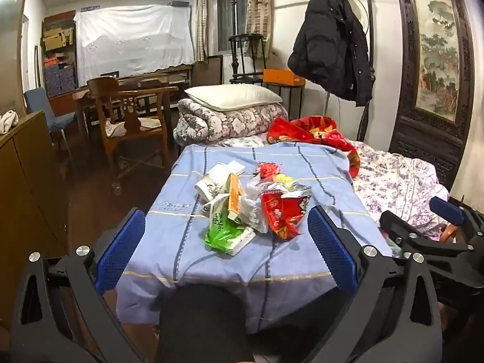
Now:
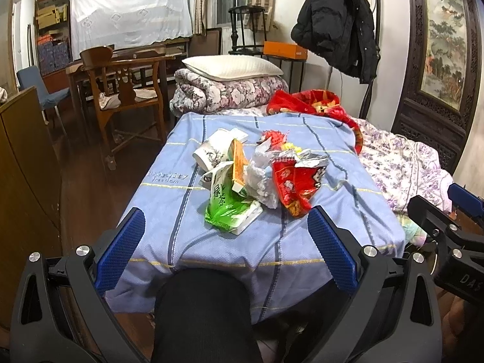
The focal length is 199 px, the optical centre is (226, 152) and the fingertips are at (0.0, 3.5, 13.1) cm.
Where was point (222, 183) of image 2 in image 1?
[220, 212]
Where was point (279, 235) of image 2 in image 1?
[269, 255]
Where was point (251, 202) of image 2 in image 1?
[245, 228]
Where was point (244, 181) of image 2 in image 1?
[238, 210]
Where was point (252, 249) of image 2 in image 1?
[246, 267]
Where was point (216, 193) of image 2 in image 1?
[215, 220]
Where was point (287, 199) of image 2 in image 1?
[276, 224]
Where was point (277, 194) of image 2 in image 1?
[267, 221]
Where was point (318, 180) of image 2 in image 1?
[303, 207]
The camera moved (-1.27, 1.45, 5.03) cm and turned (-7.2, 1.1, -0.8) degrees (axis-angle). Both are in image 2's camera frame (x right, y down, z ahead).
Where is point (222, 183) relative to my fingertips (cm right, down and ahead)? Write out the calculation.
Same point in image 1: (220, 212)
Lens distortion: small
With the camera's turn undone = (220, 212) rotated by (7.2, -1.1, 0.8) degrees = (216, 186)
Disparity in x = 216 - 222 = -6 px, too small to triangulate
Depth: about 29.3 cm
Right of the camera = (x - centre x) * depth / focal length = (222 - 226) * 29.3 / 199 = -0.6 cm
Down from the camera = (y - centre y) * depth / focal length = (183 - 152) * 29.3 / 199 = 4.6 cm
Offset = (right, down, depth) - fingertips = (-0.6, 4.6, 29.3) - (0.0, 3.5, 13.1) = (-0.6, 1.1, 16.2) cm
Would closing now pinch that exact spot? no
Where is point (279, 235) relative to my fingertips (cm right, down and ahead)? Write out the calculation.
Same point in image 1: (269, 255)
Lens distortion: significant, but it mostly cancels in the depth
With the camera's turn undone = (269, 255) rotated by (7.2, -1.1, 0.8) degrees = (262, 225)
Disparity in x = 262 - 279 = -17 px
Pixels from centre = 262 - 226 = 36 px
Depth = (focal length * move right - pixels from centre * move ahead) / disparity = (199 * (-1.27) - 36 * 5.03) / (-17) = (-252.73 - 181.08) / (-17) = -433.81 / (-17) = 25.5 cm
Right of the camera: about 7.4 cm
Down from the camera: about 11.6 cm
Offset = (right, down, depth) - fingertips = (7.4, 11.6, 25.5) - (0.0, 3.5, 13.1) = (7.4, 8.1, 12.4) cm
Would closing now pinch that exact spot? no
